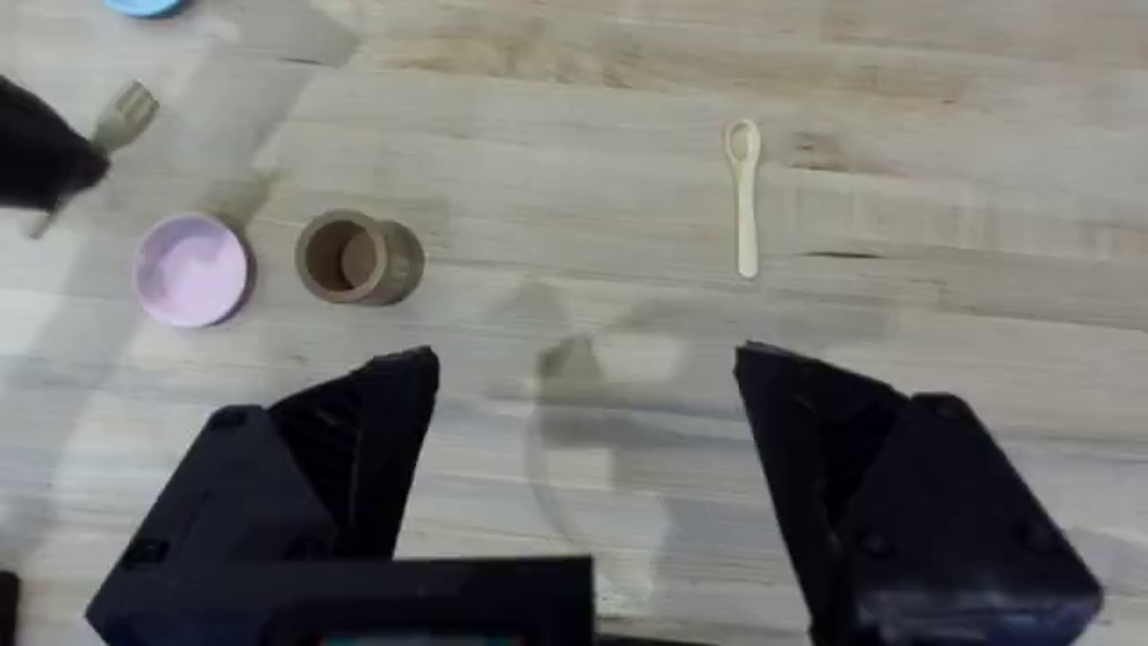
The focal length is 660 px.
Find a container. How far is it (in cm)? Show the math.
Pixel: (357, 257)
Edge pixels: (296, 252), (423, 264)
Span in the image = √((423 − 296)² + (264 − 252)²) = 128 px
True span ≈ 8.1 cm
Distance from the camera = focal length × true span / span in the image = 660 × 8.1 / 128 = 41.8 cm
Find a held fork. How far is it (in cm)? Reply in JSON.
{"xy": [122, 117], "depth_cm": 37.3}
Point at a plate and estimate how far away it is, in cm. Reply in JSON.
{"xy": [189, 270], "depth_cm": 45.7}
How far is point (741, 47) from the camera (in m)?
0.47
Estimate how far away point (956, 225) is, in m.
0.46
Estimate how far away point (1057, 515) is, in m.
0.45
